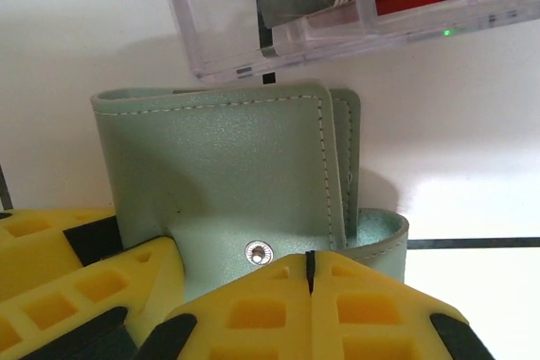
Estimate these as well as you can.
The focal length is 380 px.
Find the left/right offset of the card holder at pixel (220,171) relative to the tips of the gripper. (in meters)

left 0.025 meters

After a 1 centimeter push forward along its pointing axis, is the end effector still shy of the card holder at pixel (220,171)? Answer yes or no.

yes

